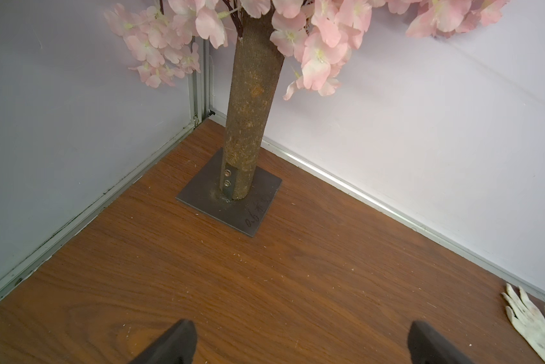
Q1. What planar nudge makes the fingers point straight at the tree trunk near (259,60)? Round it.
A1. 0.04 metres to the left, 0.11 metres up

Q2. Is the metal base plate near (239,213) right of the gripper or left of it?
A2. Left

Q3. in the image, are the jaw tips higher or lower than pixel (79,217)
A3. Lower

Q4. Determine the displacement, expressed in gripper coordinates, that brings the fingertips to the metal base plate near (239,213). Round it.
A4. 0.11 metres to the left, 0.11 metres down, 0.27 metres forward

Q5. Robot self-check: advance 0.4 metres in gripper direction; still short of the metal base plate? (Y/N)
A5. N

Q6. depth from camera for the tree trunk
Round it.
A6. 0.22 metres

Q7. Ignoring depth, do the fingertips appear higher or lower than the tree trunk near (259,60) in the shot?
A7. Lower

